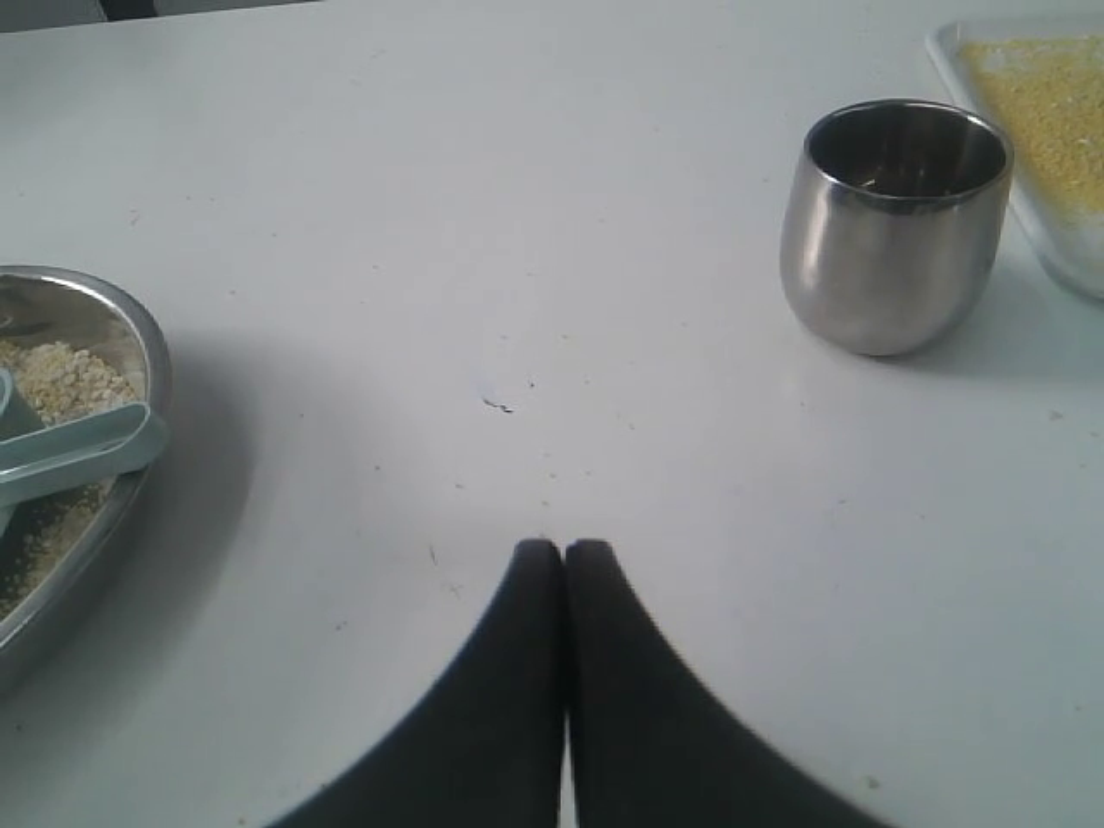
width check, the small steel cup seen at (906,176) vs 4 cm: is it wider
yes

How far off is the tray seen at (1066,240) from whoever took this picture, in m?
approximately 0.369 m

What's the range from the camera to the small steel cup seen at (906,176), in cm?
approximately 32.9 cm

